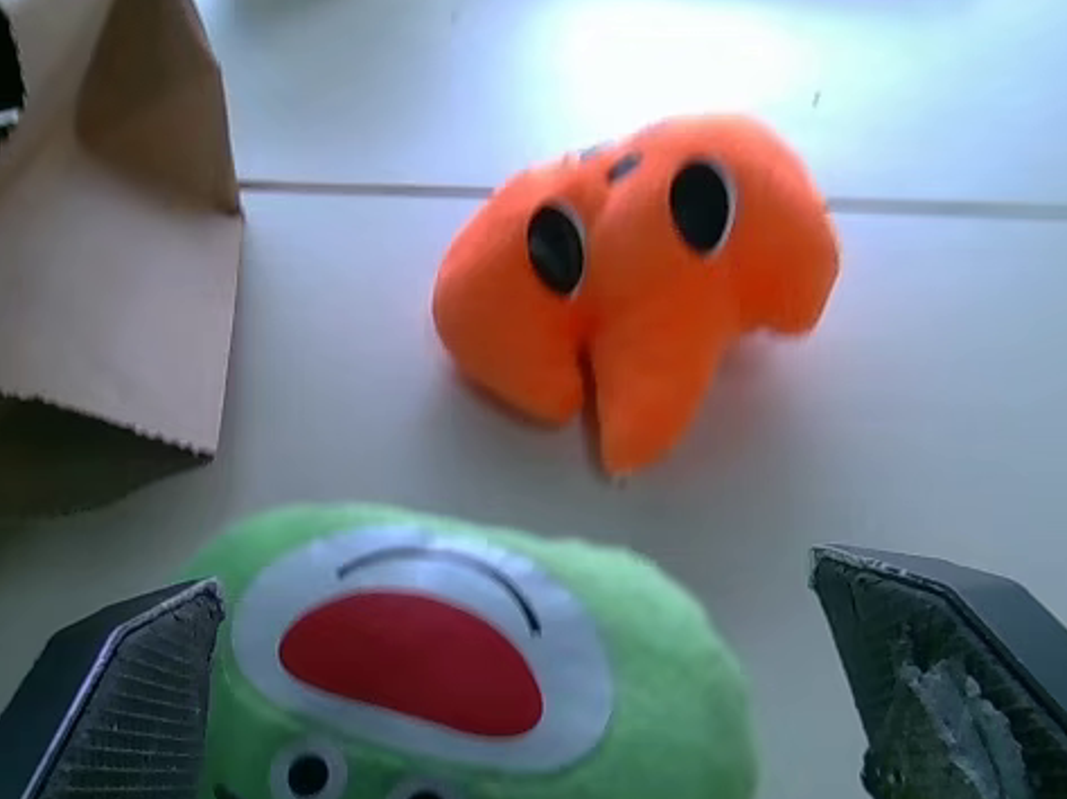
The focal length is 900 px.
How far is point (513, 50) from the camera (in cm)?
32.0
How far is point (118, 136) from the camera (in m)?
0.22
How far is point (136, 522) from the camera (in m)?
0.19
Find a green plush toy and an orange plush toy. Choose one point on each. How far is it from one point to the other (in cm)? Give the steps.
Green plush toy: at (452, 779), depth ≈ 11.1 cm
Orange plush toy: at (644, 271), depth ≈ 18.9 cm
Offset across the image ≈ 9.5 cm
Depth offset = 18.9 - 11.1 = 7.8 cm
Total distance = sqrt(offset across the image^2 + depth offset^2) = sqrt(9.5^2 + 7.8^2) = 12.3 cm
